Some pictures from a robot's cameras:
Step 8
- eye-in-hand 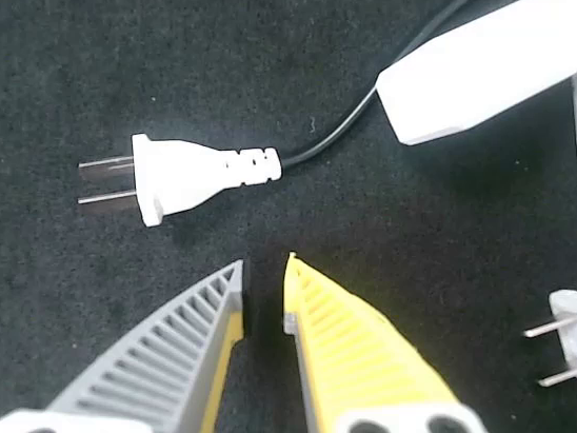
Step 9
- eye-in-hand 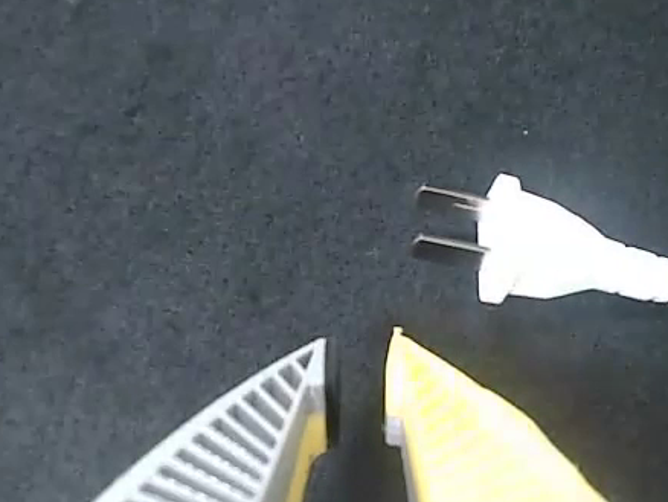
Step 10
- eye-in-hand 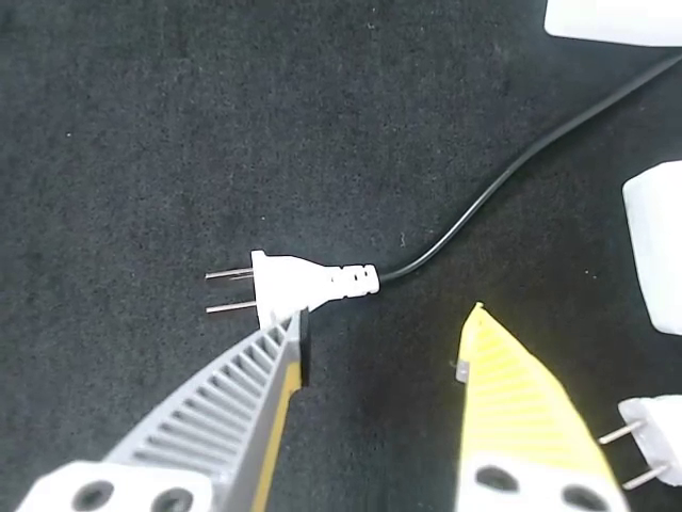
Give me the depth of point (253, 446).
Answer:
87 millimetres.
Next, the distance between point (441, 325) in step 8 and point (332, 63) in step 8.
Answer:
81 millimetres.
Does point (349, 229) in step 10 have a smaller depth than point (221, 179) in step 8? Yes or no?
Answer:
No.
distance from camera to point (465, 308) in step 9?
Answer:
142 millimetres.
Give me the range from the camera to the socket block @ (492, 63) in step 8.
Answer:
113 millimetres.
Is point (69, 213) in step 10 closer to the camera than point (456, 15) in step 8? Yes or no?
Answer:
No.
